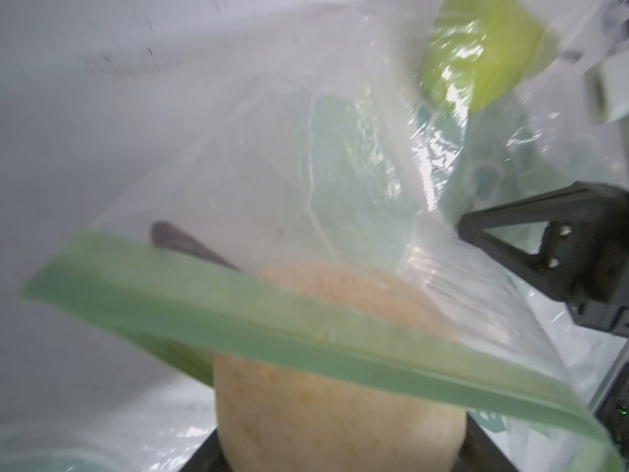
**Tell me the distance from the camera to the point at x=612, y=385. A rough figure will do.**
Roughly 33 cm

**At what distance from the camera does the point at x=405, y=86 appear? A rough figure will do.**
Roughly 17 cm

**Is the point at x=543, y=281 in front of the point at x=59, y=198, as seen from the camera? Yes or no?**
No

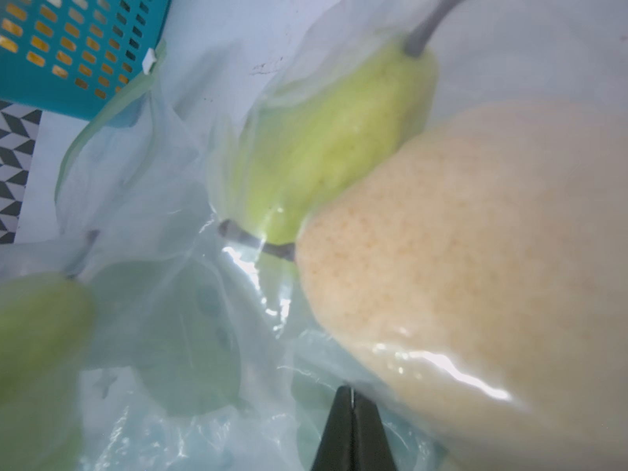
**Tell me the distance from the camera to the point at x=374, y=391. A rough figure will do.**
Roughly 8 cm

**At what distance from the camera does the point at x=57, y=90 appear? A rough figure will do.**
Roughly 22 cm

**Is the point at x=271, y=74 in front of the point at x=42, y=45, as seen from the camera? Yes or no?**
Yes

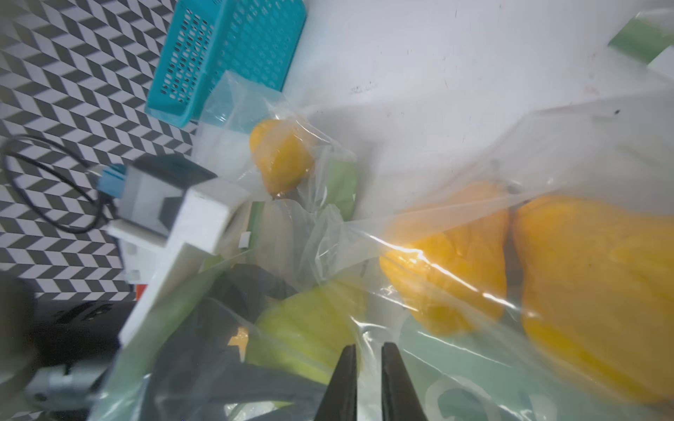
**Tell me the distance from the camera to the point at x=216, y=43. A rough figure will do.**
Roughly 26 cm

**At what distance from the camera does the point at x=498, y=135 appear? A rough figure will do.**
Roughly 16 cm

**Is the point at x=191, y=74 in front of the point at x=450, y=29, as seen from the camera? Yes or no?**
No

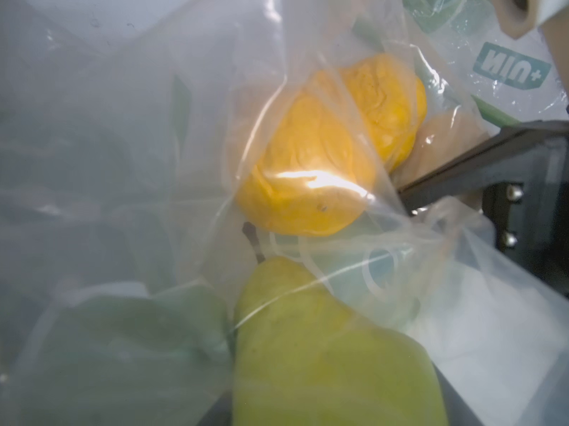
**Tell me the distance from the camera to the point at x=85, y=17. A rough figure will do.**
Roughly 15 cm

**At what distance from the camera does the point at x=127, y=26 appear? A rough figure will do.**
Roughly 15 cm

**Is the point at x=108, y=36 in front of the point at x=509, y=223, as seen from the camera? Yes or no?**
No

